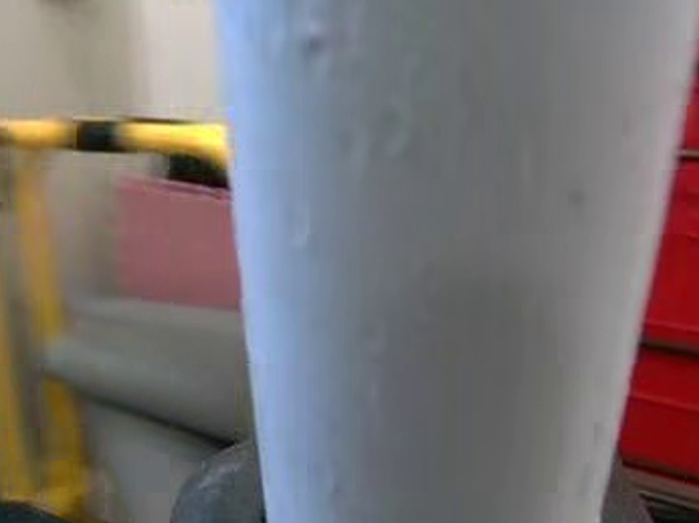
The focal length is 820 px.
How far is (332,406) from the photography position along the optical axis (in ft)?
0.22

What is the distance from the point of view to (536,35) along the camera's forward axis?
0.195 ft

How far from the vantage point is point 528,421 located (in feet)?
0.22

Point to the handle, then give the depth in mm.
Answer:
(459, 253), 64 mm

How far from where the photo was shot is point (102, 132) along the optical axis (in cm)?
112.4

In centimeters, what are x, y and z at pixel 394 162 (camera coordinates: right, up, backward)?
(0.3, 0.7, -6.2)

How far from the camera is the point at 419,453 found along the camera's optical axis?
6.6 cm

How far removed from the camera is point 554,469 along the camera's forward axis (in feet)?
0.23

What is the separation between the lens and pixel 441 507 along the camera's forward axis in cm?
6.6

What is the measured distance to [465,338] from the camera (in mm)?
65

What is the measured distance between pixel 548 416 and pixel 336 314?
20mm

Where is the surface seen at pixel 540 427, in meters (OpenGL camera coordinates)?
(0.016, -0.014, -0.068)

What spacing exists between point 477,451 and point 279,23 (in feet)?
0.12

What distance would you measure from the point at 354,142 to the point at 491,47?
1.2 centimetres

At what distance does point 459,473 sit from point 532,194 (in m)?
0.02
